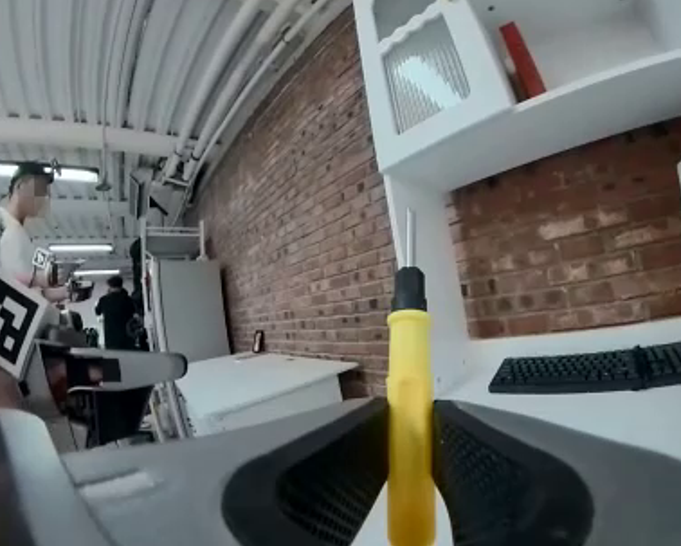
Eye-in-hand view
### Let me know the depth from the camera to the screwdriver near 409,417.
about 10.0 cm

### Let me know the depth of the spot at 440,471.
about 9.0 cm

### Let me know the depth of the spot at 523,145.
about 44.9 cm

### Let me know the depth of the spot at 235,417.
about 79.3 cm

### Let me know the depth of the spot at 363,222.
about 107.1 cm

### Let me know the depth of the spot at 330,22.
about 126.2 cm

